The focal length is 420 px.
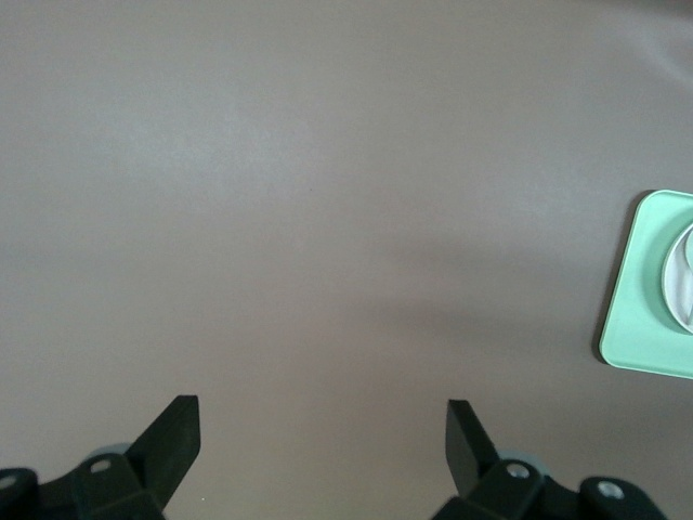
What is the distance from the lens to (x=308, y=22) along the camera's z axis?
0.55 m

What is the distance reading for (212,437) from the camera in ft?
2.09

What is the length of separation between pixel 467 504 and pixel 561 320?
0.60 m

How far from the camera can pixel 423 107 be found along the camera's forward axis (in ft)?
1.88

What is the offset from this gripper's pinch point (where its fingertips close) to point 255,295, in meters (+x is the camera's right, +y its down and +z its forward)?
(-0.126, -0.018, 0.441)

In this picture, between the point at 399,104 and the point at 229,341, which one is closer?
the point at 399,104

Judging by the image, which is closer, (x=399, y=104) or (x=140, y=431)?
(x=399, y=104)

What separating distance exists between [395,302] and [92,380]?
18.31 inches

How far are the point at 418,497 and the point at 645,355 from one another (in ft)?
1.34

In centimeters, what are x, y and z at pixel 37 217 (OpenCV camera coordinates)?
(-43.9, -6.7, 58.3)

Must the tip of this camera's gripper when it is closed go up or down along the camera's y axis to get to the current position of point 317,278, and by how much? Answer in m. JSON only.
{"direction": "up", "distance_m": 0.042}

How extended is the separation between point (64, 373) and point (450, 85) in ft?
2.28

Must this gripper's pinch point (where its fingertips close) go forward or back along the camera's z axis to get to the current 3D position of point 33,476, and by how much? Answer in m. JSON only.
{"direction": "back", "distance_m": 0.062}

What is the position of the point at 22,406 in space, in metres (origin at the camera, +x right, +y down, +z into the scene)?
(-0.491, 0.213, 0.623)

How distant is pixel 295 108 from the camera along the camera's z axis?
22.39 inches

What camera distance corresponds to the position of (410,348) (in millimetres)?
620

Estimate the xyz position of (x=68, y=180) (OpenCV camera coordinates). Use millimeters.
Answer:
(-390, -117, 577)

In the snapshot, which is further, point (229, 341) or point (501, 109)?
point (229, 341)

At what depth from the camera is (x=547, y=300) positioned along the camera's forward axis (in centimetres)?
61.4

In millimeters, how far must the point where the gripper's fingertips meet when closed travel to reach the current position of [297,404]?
494

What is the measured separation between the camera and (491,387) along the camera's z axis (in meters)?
0.63

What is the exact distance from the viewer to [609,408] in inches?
25.21

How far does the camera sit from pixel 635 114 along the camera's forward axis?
57.8 centimetres

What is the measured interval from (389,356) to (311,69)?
1.370 feet

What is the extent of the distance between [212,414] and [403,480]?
1.022 feet
